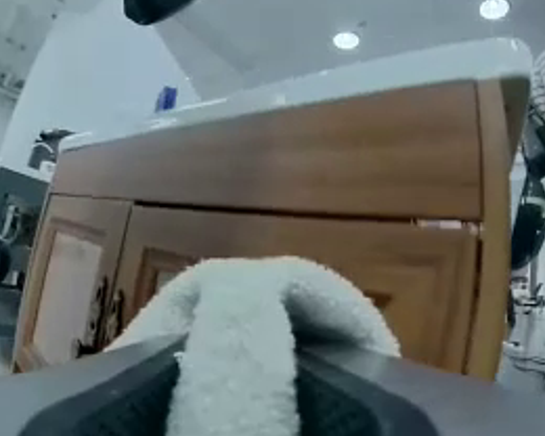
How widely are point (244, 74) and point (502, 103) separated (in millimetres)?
9391

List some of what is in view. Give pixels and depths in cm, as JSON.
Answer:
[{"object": "light-brown panelled wooden cabinet doors", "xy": [384, 267], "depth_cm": 15.4}]

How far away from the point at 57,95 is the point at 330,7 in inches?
214.20

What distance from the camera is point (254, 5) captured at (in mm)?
5820

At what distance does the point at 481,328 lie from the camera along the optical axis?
0.124 meters

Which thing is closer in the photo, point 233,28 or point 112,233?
point 112,233

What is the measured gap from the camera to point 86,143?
39.9 cm

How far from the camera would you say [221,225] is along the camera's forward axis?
218 mm

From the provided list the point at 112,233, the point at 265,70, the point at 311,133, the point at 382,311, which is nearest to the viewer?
the point at 382,311

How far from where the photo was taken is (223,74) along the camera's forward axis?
8507 mm

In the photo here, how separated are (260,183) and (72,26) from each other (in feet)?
12.646

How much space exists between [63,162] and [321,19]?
7.058 meters

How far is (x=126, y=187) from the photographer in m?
0.302

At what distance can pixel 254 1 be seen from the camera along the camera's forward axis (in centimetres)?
571.5

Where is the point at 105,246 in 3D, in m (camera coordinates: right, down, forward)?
(-0.170, 0.033, 0.301)

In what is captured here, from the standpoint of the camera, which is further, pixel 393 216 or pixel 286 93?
pixel 286 93

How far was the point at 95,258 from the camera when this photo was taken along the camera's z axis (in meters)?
0.321

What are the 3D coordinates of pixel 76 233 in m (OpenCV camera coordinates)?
(-0.248, 0.026, 0.361)
